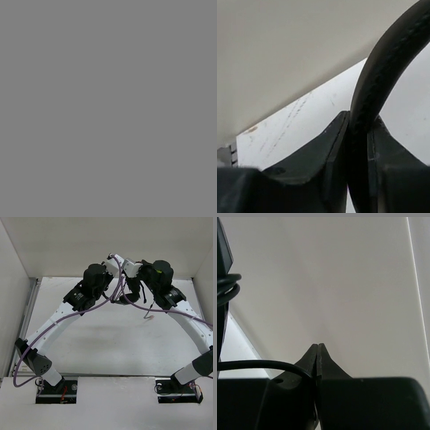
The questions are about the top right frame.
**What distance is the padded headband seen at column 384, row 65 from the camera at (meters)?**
0.108 meters

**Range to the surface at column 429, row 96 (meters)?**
0.530 meters

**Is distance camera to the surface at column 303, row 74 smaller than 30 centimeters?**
No

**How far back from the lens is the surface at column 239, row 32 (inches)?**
21.3 inches

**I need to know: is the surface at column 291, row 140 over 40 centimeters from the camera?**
Yes

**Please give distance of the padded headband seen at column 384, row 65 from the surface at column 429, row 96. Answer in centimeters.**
45.9 centimeters

